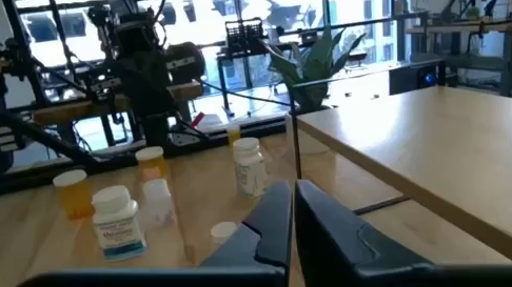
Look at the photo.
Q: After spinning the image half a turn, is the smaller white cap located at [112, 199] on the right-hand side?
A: yes
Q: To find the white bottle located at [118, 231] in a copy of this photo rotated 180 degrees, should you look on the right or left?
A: right
